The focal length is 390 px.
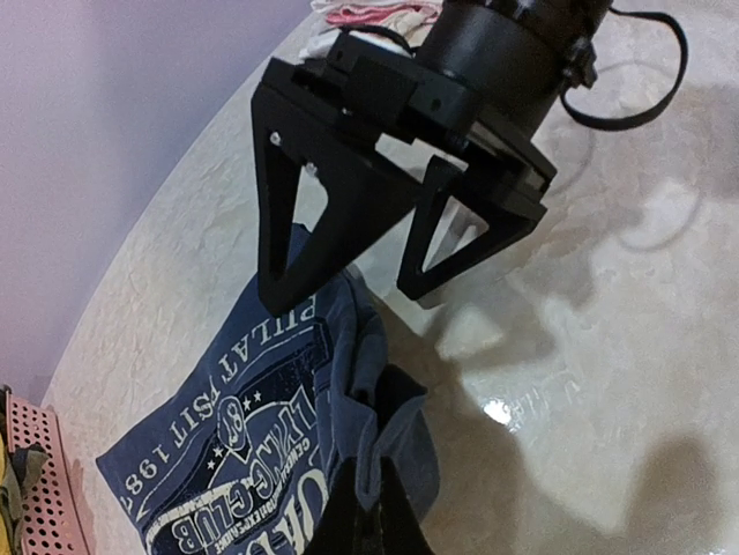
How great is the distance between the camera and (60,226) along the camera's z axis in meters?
0.439

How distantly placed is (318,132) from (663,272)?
0.182m

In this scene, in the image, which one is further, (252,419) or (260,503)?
(252,419)

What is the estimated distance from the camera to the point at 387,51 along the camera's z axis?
0.107m

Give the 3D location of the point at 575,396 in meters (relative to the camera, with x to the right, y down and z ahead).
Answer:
(0.100, 0.060, 0.165)

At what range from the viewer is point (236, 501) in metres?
0.193

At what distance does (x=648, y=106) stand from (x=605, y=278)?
13.2 centimetres

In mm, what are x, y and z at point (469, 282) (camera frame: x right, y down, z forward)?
(58, 6, 219)

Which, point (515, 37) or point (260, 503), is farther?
point (260, 503)

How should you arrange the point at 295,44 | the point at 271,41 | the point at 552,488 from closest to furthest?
the point at 552,488 → the point at 295,44 → the point at 271,41

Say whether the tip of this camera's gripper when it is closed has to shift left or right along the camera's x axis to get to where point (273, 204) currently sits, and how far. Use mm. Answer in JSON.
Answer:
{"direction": "left", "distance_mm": 33}

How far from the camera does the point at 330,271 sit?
0.389ft

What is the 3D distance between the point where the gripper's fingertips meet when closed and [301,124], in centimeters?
9.7

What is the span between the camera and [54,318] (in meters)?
0.474

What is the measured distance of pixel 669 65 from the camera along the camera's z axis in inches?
8.00

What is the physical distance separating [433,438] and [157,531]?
0.633 ft

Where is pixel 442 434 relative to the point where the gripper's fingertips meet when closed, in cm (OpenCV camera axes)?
(3.9, 3.1, 9.7)

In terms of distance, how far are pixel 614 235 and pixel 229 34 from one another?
56.7 centimetres

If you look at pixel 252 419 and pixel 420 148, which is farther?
pixel 420 148

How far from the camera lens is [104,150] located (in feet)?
1.460

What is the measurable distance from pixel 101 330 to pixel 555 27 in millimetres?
544

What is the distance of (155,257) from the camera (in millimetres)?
420

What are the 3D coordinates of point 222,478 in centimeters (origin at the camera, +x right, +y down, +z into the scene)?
(-8.8, 12.5, 20.5)

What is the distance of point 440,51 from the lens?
118 millimetres

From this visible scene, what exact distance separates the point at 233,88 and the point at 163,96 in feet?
0.368

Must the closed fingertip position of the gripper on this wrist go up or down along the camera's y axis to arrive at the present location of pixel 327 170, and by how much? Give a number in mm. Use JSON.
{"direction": "up", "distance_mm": 79}

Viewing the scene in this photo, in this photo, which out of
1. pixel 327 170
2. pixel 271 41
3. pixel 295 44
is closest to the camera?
pixel 327 170
